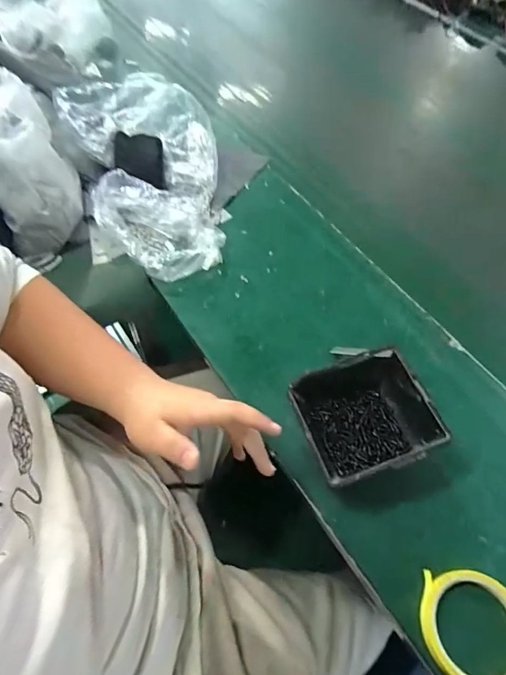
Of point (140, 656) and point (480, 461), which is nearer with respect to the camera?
point (140, 656)

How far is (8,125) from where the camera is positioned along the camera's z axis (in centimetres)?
51.1

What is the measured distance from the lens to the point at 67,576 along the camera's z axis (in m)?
0.28

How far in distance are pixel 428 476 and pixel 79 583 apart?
35.3cm

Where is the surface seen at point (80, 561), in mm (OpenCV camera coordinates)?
(-121, 157, 289)

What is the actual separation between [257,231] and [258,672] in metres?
0.56

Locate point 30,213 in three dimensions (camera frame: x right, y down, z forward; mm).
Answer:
(-278, -155, 516)

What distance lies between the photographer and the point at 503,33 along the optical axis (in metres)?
1.09

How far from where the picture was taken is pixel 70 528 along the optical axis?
30.5 cm

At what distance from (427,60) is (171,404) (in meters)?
1.32

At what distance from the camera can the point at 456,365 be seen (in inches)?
20.85

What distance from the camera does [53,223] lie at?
53.4 centimetres

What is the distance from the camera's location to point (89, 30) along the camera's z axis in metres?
0.90

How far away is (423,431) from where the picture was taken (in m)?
0.45

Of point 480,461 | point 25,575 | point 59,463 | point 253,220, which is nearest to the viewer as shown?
point 25,575

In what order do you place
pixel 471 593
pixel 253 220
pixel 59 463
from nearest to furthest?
pixel 59 463 → pixel 471 593 → pixel 253 220

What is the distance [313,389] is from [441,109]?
122.0cm

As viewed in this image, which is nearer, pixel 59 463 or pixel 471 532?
pixel 59 463

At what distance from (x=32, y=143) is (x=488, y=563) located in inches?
27.75

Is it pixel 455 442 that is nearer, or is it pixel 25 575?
pixel 25 575

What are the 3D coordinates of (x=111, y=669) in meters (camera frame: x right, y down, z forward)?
(-0.110, 0.257, 0.318)

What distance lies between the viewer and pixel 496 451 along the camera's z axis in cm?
47.2

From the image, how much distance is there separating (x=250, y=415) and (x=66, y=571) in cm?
17.3
